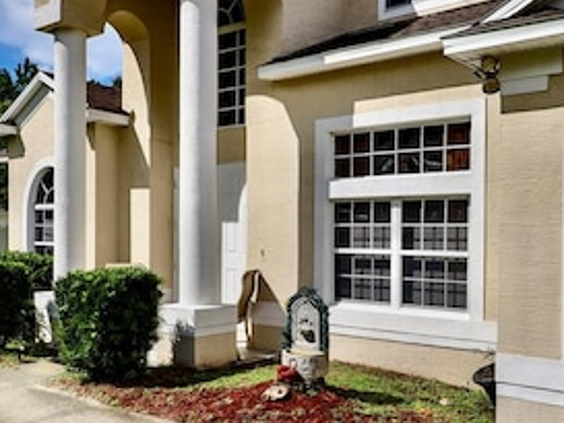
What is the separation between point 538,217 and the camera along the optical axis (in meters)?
4.65

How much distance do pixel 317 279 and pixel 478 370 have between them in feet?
10.4

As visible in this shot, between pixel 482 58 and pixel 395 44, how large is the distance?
10.2ft

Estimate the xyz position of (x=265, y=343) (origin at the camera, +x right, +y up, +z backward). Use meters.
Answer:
(-0.17, -2.15, -10.02)

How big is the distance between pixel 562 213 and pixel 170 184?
381 inches

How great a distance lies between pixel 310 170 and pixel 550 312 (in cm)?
531

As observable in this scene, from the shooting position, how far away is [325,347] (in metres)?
7.31

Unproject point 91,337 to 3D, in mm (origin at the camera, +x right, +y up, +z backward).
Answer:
(-2321, -1590, -8366)

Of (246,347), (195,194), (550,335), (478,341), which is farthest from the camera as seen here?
(246,347)

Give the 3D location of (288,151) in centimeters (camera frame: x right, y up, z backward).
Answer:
(16, 100, -969)

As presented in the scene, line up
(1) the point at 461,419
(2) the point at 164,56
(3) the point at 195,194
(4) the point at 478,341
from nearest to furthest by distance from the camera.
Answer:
(1) the point at 461,419 < (4) the point at 478,341 < (3) the point at 195,194 < (2) the point at 164,56

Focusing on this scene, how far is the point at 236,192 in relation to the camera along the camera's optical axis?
11252mm

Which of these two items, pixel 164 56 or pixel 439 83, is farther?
pixel 164 56

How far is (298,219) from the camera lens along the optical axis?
31.2 feet

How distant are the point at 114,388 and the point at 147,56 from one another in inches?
287

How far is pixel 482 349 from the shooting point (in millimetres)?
7340

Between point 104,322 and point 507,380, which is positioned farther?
point 104,322

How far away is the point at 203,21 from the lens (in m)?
8.80

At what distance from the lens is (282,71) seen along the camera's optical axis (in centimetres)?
947

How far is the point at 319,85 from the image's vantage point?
9237mm

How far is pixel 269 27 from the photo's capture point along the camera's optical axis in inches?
392

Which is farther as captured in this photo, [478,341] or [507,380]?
[478,341]

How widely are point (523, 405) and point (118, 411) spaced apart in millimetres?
4621
